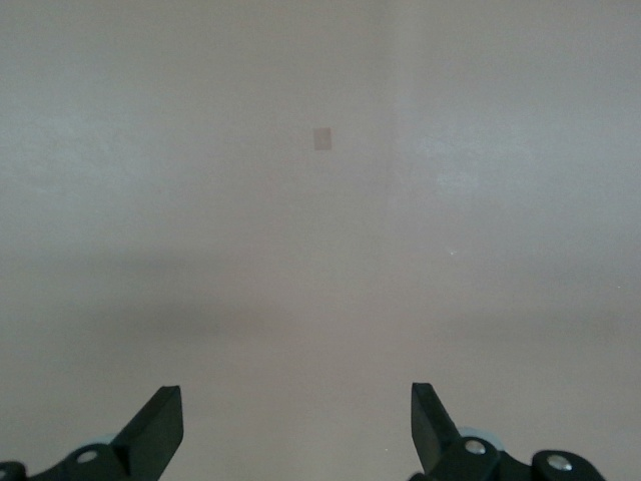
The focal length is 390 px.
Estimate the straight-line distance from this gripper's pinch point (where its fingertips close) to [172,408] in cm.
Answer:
5.0

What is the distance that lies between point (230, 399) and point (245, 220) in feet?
0.878

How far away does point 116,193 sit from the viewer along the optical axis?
0.533 metres

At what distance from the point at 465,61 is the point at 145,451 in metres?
0.571

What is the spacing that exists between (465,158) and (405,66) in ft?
0.495

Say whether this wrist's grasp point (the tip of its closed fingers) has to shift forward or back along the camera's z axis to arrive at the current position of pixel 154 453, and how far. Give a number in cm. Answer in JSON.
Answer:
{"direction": "back", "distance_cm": 3.8}

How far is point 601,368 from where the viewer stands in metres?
0.590

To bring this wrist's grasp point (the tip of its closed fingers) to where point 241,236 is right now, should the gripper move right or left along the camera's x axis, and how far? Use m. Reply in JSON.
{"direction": "left", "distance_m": 0.105}

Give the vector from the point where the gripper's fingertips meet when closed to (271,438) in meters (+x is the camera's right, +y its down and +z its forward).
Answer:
(-0.068, 0.232, 0.423)

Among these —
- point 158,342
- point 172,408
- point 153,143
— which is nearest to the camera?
point 172,408

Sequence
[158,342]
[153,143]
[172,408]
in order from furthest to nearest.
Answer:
[158,342], [153,143], [172,408]

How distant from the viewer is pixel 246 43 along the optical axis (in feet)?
1.686

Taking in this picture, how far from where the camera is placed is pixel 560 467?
92 mm

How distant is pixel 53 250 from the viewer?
540 mm

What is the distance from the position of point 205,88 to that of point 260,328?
0.341 metres

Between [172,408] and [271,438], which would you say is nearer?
[172,408]

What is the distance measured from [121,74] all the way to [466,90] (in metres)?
0.466

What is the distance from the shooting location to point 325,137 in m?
0.533

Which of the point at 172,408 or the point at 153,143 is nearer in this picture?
the point at 172,408

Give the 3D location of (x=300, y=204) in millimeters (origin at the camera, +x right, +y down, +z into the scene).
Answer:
(-32, -56, 544)

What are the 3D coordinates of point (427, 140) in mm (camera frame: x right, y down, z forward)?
(144, -145, 538)

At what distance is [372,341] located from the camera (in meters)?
0.573

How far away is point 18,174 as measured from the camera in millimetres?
525

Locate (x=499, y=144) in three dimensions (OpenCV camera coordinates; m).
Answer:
(0.247, -0.140, 0.542)

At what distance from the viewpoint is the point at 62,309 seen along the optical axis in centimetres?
55.0

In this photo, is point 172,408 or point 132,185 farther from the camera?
point 132,185

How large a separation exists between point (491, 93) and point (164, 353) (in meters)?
0.592
